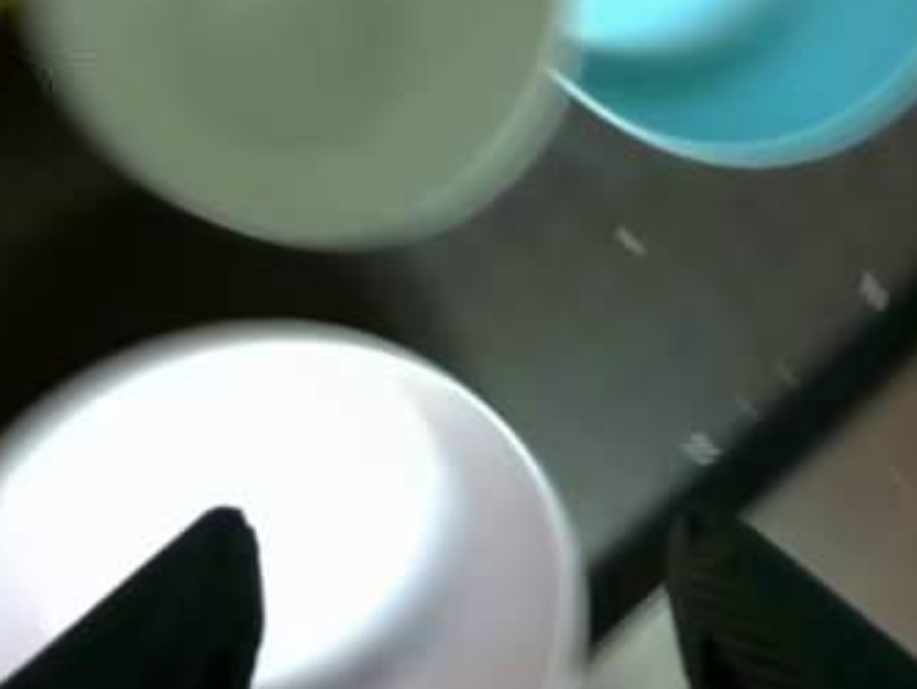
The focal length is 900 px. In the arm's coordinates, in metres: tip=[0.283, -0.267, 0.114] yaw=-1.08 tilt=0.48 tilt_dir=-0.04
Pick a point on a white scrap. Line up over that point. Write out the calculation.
White scrap: at (874, 290)
Spot straight below the gripper: (334, 372)
Error right in the image ≈ 0.149 m
Error up in the image ≈ 0.013 m
Image right, in the arm's axes = (cos(yaw), sin(yaw)) = (cos(-1.08), sin(-1.08)) = (0.471, -0.882)
Image up, in the arm's axes = (-sin(yaw), cos(yaw)) = (0.882, 0.471)
Move = error right * image right + error up * image up = 0.149 * (0.471, -0.882) + 0.013 * (0.882, 0.471) = (0.082, -0.125) m
New position = tip + move = (0.283, -0.267) + (0.082, -0.125) = (0.365, -0.392) m
Distance to move = sqrt(0.082^2 + (-0.125)^2) = 0.149 m
Lined up to begin with (within 0.02 m)? 0.149 >= 0.02, so no
